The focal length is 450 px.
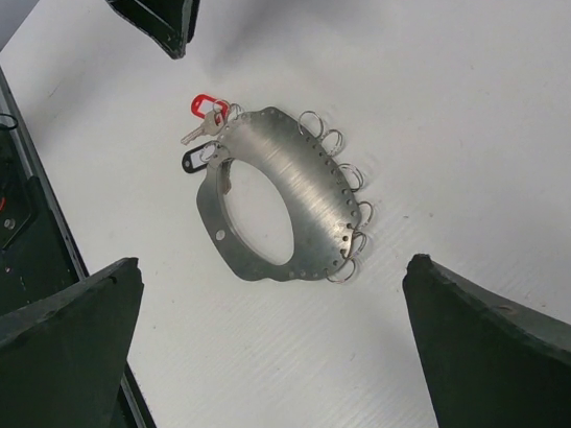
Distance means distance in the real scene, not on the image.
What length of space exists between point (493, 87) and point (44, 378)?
0.32 metres

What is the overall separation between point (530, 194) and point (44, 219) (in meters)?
0.50

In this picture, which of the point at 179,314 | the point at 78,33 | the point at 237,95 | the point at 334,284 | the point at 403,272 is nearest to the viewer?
the point at 403,272

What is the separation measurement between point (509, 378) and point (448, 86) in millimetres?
282

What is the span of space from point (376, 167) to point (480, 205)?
7.8cm

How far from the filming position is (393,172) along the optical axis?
32.8 centimetres

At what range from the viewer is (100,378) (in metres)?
0.11

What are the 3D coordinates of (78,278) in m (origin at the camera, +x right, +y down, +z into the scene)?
(-0.220, 0.068, 0.472)

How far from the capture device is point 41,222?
52.4cm

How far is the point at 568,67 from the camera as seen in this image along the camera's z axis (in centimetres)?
29.1

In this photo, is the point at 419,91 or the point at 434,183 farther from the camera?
the point at 419,91

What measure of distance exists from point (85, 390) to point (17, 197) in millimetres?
543

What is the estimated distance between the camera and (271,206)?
371 millimetres

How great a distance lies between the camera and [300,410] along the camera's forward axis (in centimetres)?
31.1

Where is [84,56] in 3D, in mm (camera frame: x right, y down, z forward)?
(-266, -207, 585)

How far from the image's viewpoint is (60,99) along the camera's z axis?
0.58 metres

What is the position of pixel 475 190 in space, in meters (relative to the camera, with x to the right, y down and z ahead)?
(0.124, -0.015, 0.297)

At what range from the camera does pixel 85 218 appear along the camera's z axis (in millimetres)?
487

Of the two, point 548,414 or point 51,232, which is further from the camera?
point 51,232

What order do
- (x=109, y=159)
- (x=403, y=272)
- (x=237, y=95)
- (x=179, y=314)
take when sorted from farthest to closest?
1. (x=109, y=159)
2. (x=237, y=95)
3. (x=179, y=314)
4. (x=403, y=272)

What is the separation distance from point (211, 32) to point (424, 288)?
1.367ft

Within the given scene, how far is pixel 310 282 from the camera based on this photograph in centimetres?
33.6

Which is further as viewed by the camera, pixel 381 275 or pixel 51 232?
pixel 51 232
